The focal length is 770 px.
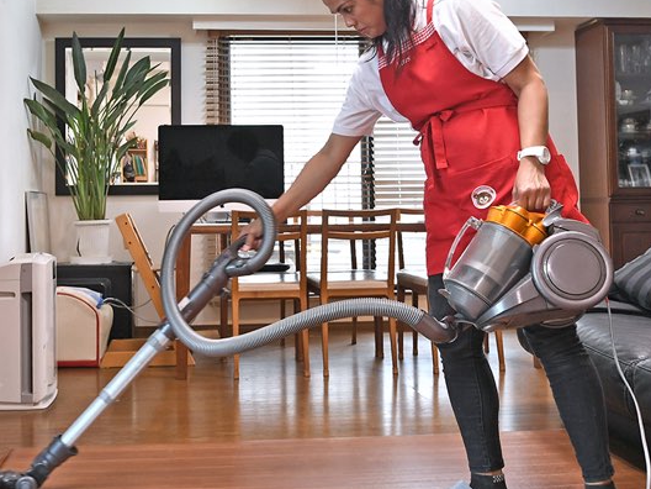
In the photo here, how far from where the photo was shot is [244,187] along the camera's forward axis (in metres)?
4.75

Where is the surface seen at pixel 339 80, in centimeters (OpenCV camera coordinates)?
(10, -113, 533)

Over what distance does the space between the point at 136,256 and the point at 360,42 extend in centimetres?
233

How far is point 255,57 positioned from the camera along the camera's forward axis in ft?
17.3

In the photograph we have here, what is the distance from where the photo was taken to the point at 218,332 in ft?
15.5

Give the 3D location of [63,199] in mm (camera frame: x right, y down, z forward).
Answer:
(-1707, -294, 5038)

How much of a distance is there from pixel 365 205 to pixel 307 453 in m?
3.18

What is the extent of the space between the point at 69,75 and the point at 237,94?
3.60 feet

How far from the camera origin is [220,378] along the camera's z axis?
11.9 ft

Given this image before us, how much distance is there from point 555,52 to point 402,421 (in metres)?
3.55

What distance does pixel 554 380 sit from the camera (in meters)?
1.50

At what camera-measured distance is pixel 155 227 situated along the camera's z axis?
5109 mm

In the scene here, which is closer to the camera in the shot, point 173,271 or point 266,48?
point 173,271

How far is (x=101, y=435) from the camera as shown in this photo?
263 centimetres

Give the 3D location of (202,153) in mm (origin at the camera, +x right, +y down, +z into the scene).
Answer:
(-751, -555, 4734)

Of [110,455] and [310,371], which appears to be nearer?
[110,455]

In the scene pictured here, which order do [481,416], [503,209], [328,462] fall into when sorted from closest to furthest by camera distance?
[503,209]
[481,416]
[328,462]

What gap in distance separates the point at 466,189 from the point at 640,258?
1.60 metres

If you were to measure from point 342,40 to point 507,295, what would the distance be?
14.0ft

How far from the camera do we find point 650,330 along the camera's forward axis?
2.34 meters

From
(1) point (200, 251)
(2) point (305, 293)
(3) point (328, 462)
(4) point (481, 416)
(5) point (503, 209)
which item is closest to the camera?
(5) point (503, 209)

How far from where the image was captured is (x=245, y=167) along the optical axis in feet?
15.7

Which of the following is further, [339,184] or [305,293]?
[339,184]
